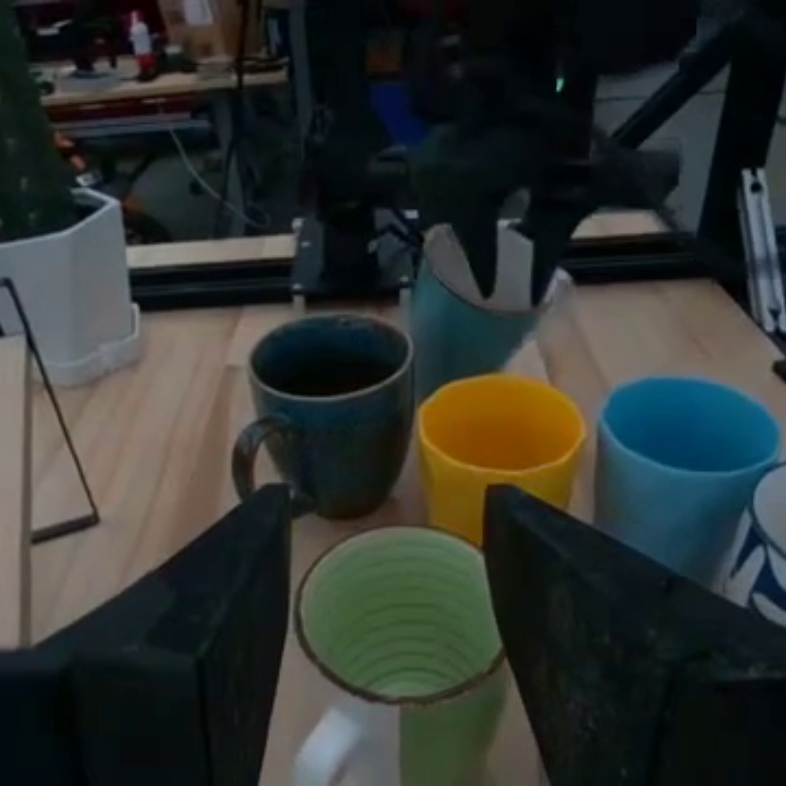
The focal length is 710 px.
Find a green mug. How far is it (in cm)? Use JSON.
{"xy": [396, 614], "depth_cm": 31.6}
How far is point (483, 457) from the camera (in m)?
0.419
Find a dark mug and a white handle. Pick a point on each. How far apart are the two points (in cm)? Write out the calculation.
Dark mug: pixel (332, 361), depth ≈ 45.8 cm
White handle: pixel (337, 734), depth ≈ 25.1 cm
Gap in the image plane ≈ 14.4 cm
Depth gap = 45.8 - 25.1 = 20.7 cm
Total distance = √(gap in the image plane² + depth gap²) = √(14.4² + 20.7²) = 25.2 cm
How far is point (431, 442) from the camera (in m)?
0.366
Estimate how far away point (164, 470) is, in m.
0.524
